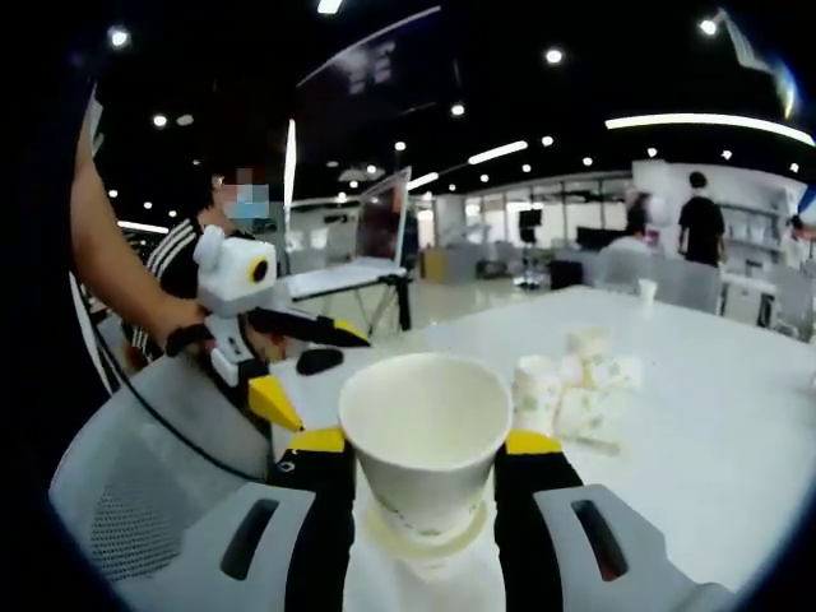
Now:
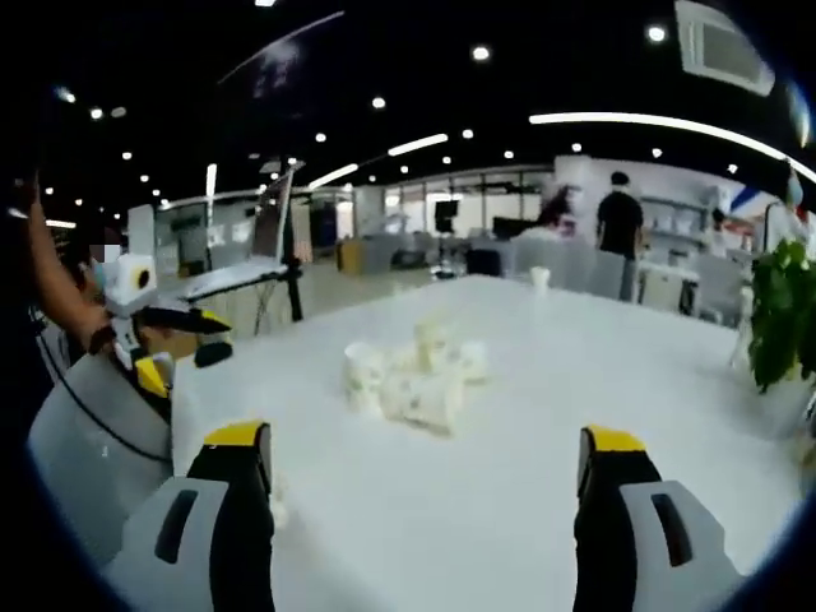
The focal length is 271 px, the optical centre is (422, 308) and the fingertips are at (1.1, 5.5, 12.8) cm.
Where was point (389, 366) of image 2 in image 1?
[562, 382]
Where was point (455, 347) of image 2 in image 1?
[614, 362]
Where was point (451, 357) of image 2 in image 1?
[612, 373]
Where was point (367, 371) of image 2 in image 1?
[545, 387]
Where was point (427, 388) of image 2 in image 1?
[605, 406]
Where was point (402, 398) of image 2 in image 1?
[581, 417]
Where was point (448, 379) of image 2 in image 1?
[615, 395]
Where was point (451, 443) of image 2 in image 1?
[621, 461]
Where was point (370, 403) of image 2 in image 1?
[542, 421]
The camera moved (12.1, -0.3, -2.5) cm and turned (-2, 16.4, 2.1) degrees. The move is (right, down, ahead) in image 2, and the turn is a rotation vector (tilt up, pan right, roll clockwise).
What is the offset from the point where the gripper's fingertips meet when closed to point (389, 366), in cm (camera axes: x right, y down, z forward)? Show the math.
Match in image 1: (562, 382)
Lens distortion: too large to triangulate
Depth ≈ 33.8 cm
Right of the camera ≈ -4.2 cm
Down from the camera ≈ 7.4 cm
Offset = (right, down, depth) − fingertips = (-4.2, 7.4, 33.8) − (1.1, 5.5, 12.8) = (-5.3, 1.9, 21.0) cm
Between the fingers? no
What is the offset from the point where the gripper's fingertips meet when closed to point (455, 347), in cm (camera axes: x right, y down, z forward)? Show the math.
Match in image 1: (614, 362)
Lens distortion: too large to triangulate
Depth ≈ 38.6 cm
Right of the camera ≈ 4.9 cm
Down from the camera ≈ 5.6 cm
Offset = (right, down, depth) − fingertips = (4.9, 5.6, 38.6) − (1.1, 5.5, 12.8) = (3.8, 0.1, 25.8) cm
Between the fingers? no
